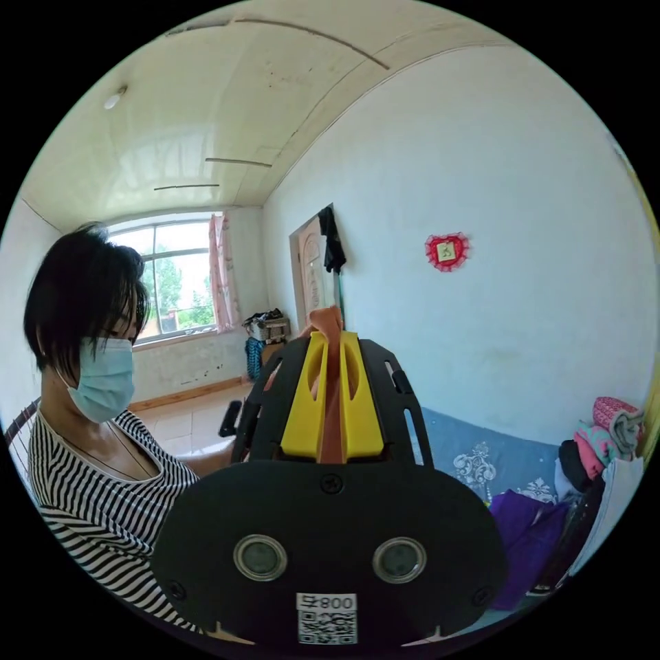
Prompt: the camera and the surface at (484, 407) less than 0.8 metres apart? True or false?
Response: False

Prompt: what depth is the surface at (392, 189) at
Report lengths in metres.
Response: ~1.361 metres

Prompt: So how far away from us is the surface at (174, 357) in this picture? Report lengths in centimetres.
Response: ~326.3 centimetres

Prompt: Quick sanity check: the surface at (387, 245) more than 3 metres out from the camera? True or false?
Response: False

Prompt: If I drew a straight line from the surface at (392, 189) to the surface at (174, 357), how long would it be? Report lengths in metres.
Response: ~4.664 metres

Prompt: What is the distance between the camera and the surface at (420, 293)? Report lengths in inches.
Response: ~56.6 inches

